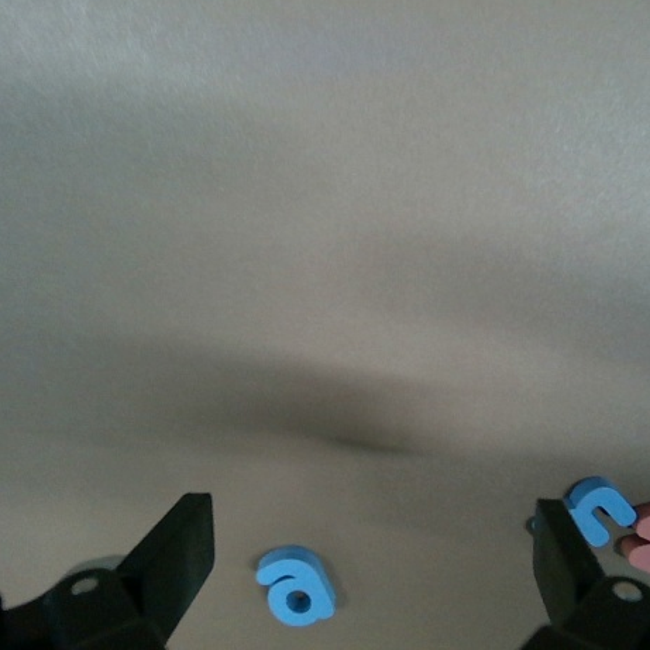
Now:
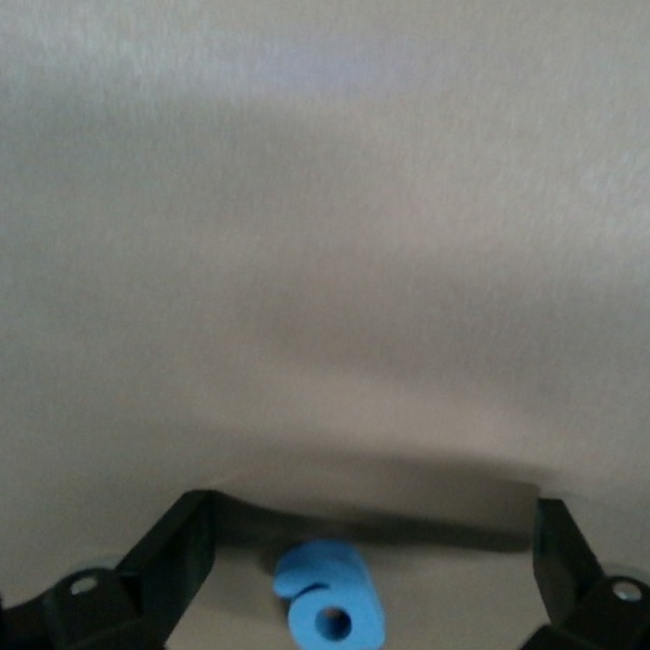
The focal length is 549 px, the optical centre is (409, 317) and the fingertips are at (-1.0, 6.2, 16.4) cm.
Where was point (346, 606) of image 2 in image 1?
[307, 589]
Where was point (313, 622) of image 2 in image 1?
[285, 600]
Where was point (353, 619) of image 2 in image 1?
[312, 598]
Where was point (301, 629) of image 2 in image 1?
[276, 604]
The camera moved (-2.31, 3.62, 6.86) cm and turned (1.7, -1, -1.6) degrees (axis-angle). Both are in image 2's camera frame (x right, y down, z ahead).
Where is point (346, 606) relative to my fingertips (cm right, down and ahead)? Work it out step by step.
In image 1: (307, 589)
Lens distortion: small
Corrected for the turn = (307, 589) rotated by (-1.7, 1, 1.6) degrees = (308, 606)
Shift in x = 308 - 346 = -38 px
Pixels from centre = 308 - 409 = -101 px
Depth = (focal length * move right - pixels from centre * move ahead) / shift = (549 * (-2.31) - (-101) * 6.86) / (-38) = (-1268.19 - (-692.86)) / (-38) = -575.33 / (-38) = 15.1 cm
Right of the camera = (x - centre x) * depth / focal length = (346 - 409) * 15.1 / 549 = -1.7 cm
Down from the camera = (y - centre y) * depth / focal length = (606 - 317) * 15.1 / 549 = 7.9 cm
From the fingertips = (right, down, depth) - fingertips = (-1.7, 7.9, 15.1) - (-1.0, 6.2, 16.4) = (-0.7, 1.7, -1.3) cm
Would the fingertips close on that exact spot? maybe
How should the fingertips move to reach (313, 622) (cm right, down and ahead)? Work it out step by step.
In image 1: (285, 600)
Lens distortion: small
Corrected for the turn = (285, 600) rotated by (-1.7, 1, 1.6) degrees = (285, 616)
Shift in x = 285 - 313 = -28 px
Pixels from centre = 285 - 409 = -124 px
Depth = (focal length * move right - pixels from centre * move ahead) / shift = (549 * (-2.31) - (-124) * 6.86) / (-28) = (-1268.19 - (-850.64)) / (-28) = -417.55 / (-28) = 14.9 cm
Right of the camera = (x - centre x) * depth / focal length = (313 - 409) * 14.9 / 549 = -2.6 cm
Down from the camera = (y - centre y) * depth / focal length = (622 - 317) * 14.9 / 549 = 8.3 cm
From the fingertips = (right, down, depth) - fingertips = (-2.6, 8.3, 14.9) - (-1.0, 6.2, 16.4) = (-1.6, 2.1, -1.5) cm
Would the fingertips close on that exact spot? no
